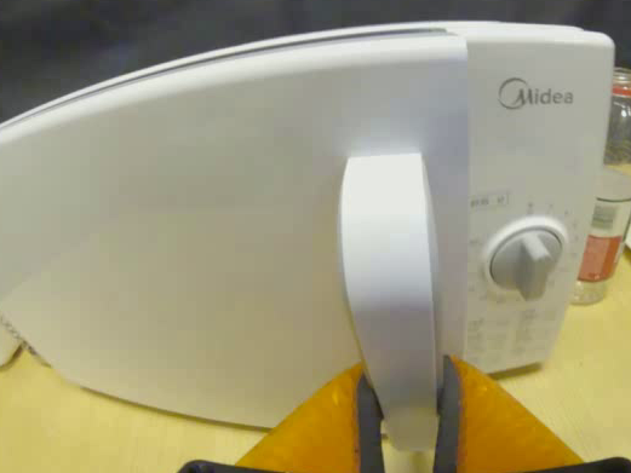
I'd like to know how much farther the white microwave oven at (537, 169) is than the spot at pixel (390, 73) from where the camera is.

Looks like 0.048 m.

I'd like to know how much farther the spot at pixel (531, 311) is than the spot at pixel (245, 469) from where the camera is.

Looks like 0.120 m.

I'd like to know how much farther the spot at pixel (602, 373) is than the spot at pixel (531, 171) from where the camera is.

Looks like 0.073 m.

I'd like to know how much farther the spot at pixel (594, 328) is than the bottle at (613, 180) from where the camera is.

Looks like 0.045 m.

